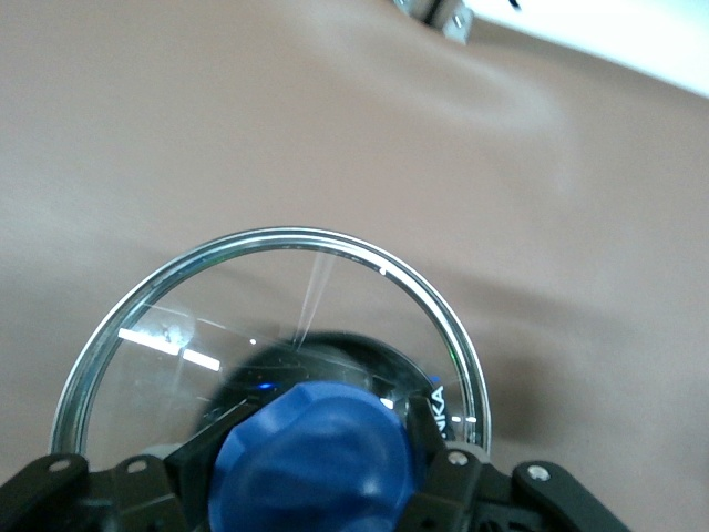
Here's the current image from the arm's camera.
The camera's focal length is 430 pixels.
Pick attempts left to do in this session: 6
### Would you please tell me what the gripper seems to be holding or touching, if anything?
The gripper seems to be at a round, clear lid with a shiny metal rim, though its grip on it can't be clearly seen.

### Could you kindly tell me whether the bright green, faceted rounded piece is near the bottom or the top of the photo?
The faceted rounded piece is blue rather than green, and it is near the bottom.

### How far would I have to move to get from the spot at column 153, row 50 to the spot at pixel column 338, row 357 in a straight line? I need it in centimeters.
30.9 cm

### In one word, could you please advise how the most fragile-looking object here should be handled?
Gently

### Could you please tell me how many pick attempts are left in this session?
There are 6 pick attempts left in this session.

